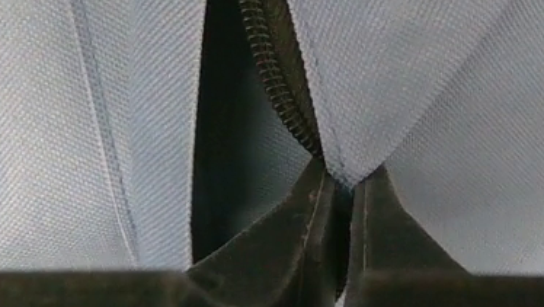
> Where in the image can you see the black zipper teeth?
x=258, y=31
